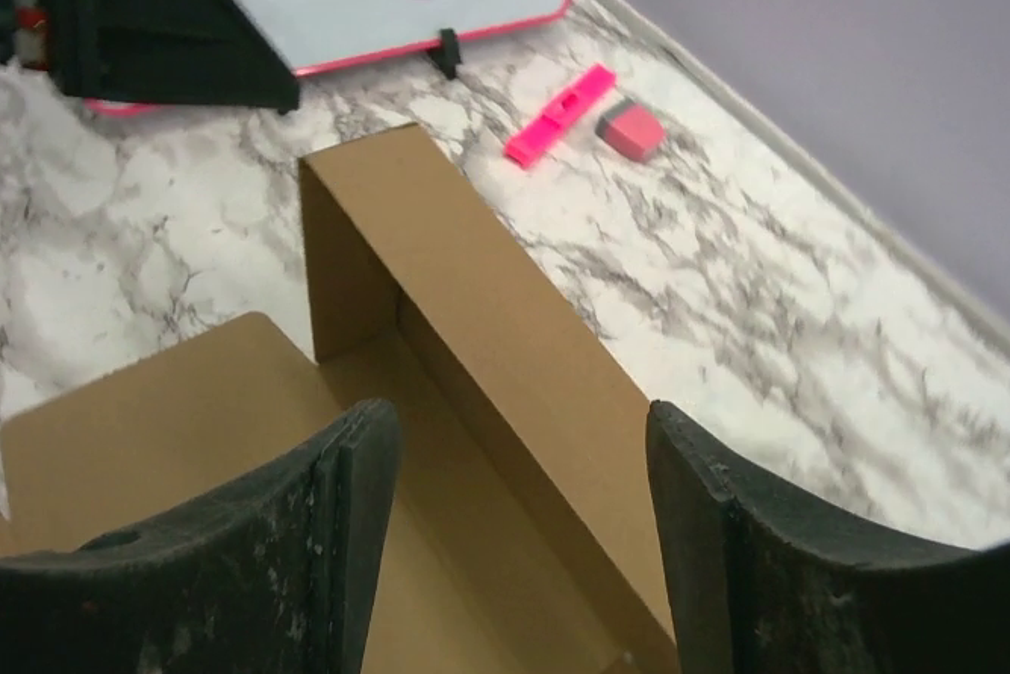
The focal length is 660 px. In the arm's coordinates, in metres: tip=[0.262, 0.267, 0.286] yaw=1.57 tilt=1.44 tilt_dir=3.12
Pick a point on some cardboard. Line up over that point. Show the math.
Cardboard: pixel (518, 603)
Spot straight below the gripper: (434, 612)
Offset right in the picture ≈ 0.048 m
Offset up in the picture ≈ 0.006 m
Picture right, in the arm's axes = (cos(yaw), sin(yaw)) = (cos(1.57), sin(1.57)) = (0.001, 1.000)
Picture up, in the arm's axes = (-sin(yaw), cos(yaw)) = (-1.000, 0.001)
Move = offset right × picture right + offset up × picture up = 0.048 × (0.001, 1.000) + 0.006 × (-1.000, 0.001) = (-0.006, 0.048) m
Goal = tip + move = (0.262, 0.267) + (-0.006, 0.048) = (0.256, 0.315) m
Length of the move = √((-0.006)² + 0.048²) = 0.048 m
Lined up before moving (within 0.02 m)? 0.048 ≥ 0.02, so no
